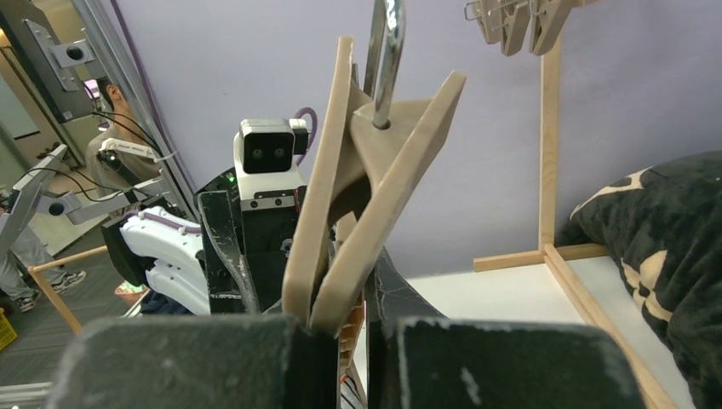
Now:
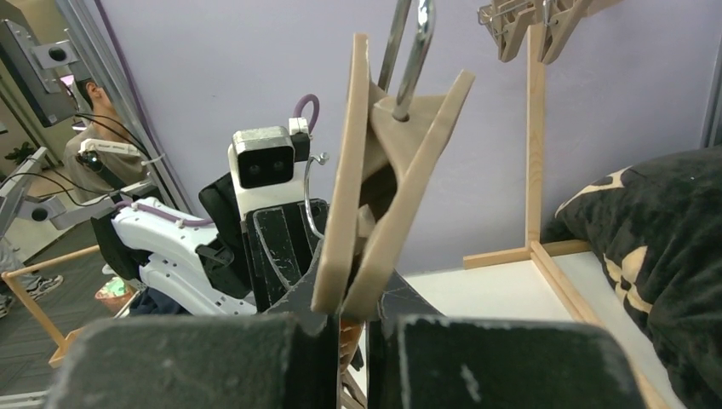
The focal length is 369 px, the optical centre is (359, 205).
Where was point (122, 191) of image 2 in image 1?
[135, 187]
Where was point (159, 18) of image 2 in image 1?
[172, 17]
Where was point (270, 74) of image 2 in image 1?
[279, 72]
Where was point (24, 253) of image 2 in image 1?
[52, 248]
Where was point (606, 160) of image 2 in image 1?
[626, 160]
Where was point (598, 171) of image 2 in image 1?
[617, 172]
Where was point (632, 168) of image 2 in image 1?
[652, 168]
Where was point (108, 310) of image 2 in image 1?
[127, 305]
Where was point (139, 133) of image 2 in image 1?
[152, 131]
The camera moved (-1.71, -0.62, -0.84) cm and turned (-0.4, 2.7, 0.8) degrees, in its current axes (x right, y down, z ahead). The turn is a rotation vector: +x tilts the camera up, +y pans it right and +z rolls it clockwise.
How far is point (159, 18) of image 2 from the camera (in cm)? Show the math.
Match in image 1: (172, 17)
Lens distortion: small
Without the rotation = (172, 17) rotated by (0.4, -2.7, -0.8) degrees = (146, 12)
Shift in x = 146 − 159 = -13 px
Pixels from centre = 146 − 359 = -213 px
Depth = (focal length × move right − pixels from centre × move ahead) / shift = (369 × (-1.71) − (-213) × (-0.84)) / (-13) = (-630.99 − 178.92) / (-13) = -809.91 / (-13) = 62.3 cm
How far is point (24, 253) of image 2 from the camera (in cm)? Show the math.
Match in image 1: (52, 248)
Lens distortion: small
Without the rotation = (52, 248) rotated by (0.4, -2.7, -0.8) degrees = (22, 252)
Shift in x = 22 − 24 = -2 px, too small to triangulate
Estimated depth ≈ 330.3 cm
